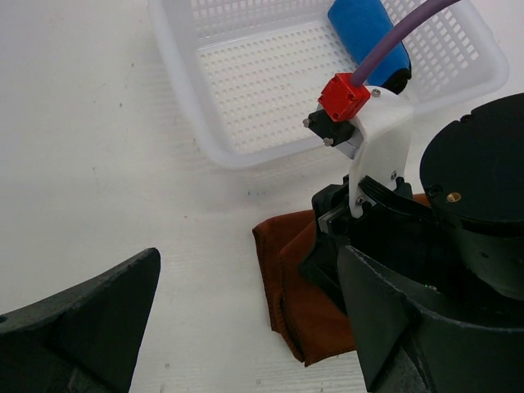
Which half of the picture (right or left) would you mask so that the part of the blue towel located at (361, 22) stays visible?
left
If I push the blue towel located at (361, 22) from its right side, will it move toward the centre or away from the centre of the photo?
toward the centre
